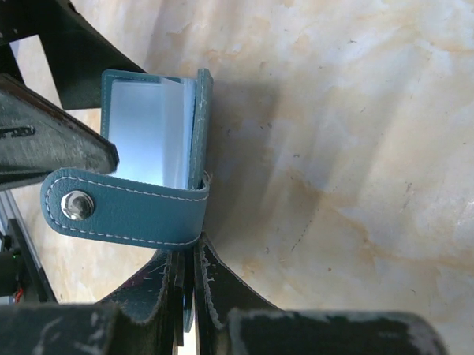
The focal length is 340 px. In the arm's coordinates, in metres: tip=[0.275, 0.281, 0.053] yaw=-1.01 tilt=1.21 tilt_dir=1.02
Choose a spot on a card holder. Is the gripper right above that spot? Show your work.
Card holder: pixel (136, 207)
Where the gripper would land: (249, 238)
Error right in the picture: about 0.020 m (as if seen from straight overhead; perspective puts the point's pixel left of the landing spot)
Error up in the picture: about 0.010 m
Picture right, in the arm's axes = (cos(yaw), sin(yaw)) = (cos(-1.01), sin(-1.01)) = (0.532, -0.847)
Picture up, in the arm's axes = (-sin(yaw), cos(yaw)) = (0.847, 0.532)
Move = error right * picture right + error up * picture up = 0.020 * (0.532, -0.847) + 0.010 * (0.847, 0.532) = (0.019, -0.012) m
Goal = tip + move = (0.275, 0.281) + (0.019, -0.012) = (0.294, 0.269) m
Distance to move = sqrt(0.019^2 + (-0.012)^2) = 0.022 m
Lined up (within 0.02 m)? 0.022 >= 0.02, so no
